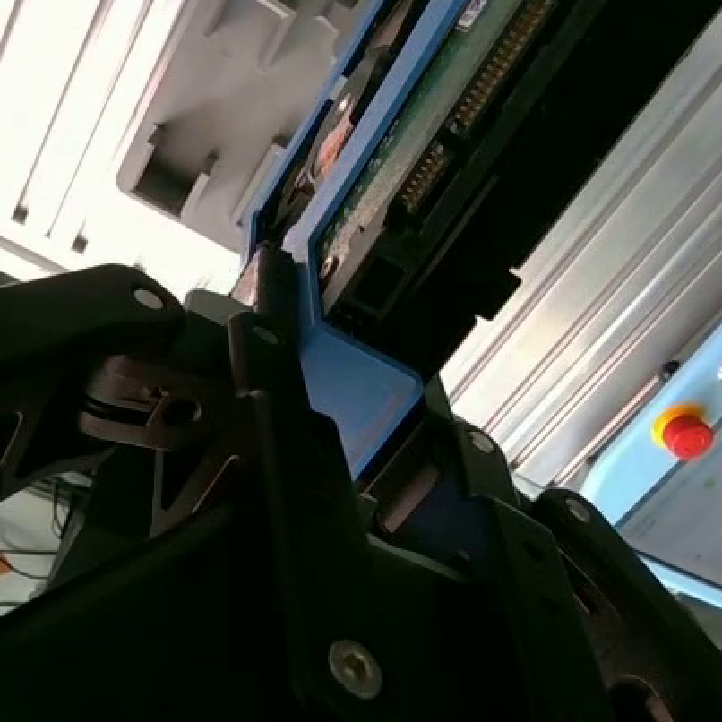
Question: Before I pick it up, is the red button at (687, 432) wider than 4cm?
Answer: no

Question: Say the depth of the red button at (687, 432). (in cm) Tell me briefly.
Answer: The red button at (687, 432) sits about 45.8cm away.

